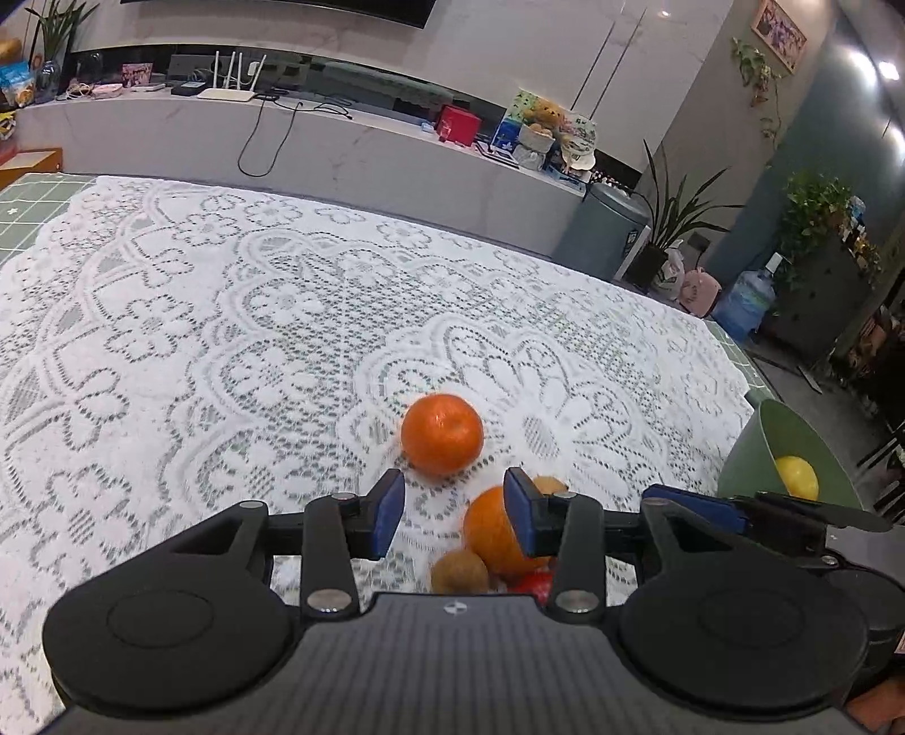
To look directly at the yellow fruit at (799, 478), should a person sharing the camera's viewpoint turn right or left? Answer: right
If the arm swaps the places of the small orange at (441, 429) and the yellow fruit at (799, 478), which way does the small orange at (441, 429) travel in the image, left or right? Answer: right
